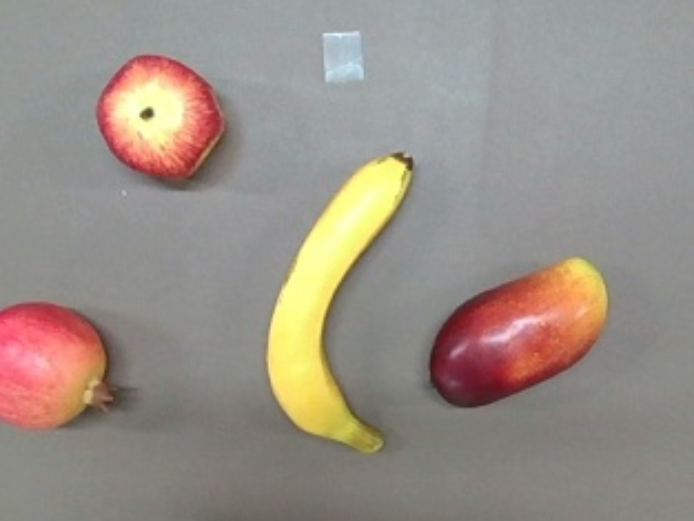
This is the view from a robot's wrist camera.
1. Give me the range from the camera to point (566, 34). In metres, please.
0.545 m, roughly.
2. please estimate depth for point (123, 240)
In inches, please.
About 22.2 in from the camera.
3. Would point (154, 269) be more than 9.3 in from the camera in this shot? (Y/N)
Y
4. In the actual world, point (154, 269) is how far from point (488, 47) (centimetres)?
Estimated: 25.4 cm.
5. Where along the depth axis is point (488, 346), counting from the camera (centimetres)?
It's roughly 50.2 cm from the lens.
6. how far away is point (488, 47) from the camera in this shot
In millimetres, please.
Around 547 mm.
